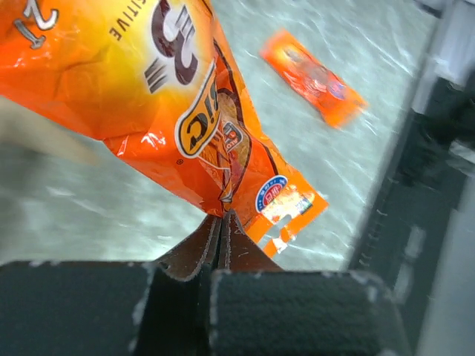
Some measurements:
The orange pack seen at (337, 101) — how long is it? 0.195 m
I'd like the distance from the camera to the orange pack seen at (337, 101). 0.483 m
